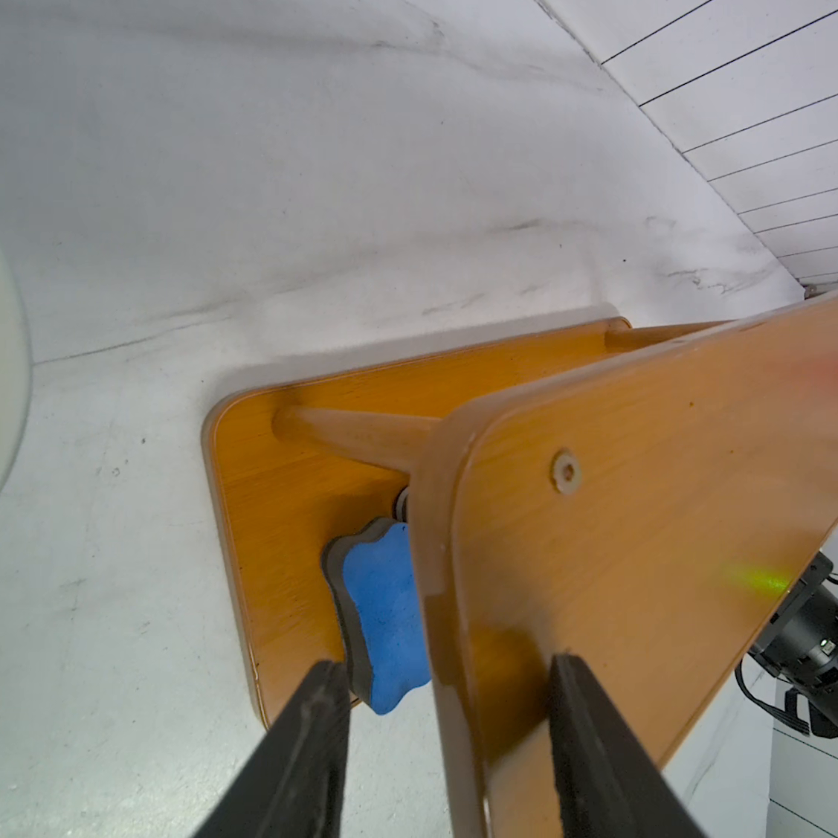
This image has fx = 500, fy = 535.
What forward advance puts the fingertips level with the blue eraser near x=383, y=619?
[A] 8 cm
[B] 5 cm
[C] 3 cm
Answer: [A] 8 cm
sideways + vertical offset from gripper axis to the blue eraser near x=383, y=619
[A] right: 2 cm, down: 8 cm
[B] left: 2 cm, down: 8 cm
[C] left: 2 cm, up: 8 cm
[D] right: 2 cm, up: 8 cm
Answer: [B] left: 2 cm, down: 8 cm
